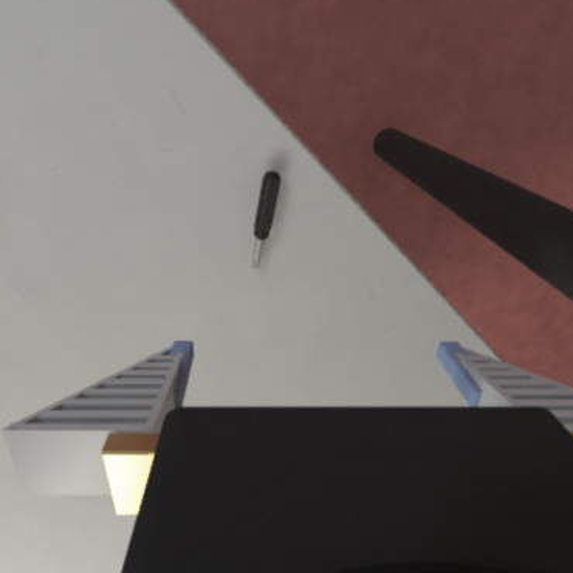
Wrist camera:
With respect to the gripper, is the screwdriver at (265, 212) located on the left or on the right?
Left.

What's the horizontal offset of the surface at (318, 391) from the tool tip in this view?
Right by 5.2 cm.

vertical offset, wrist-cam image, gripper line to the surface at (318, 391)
Down by 24.1 cm.

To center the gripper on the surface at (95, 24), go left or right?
Left.

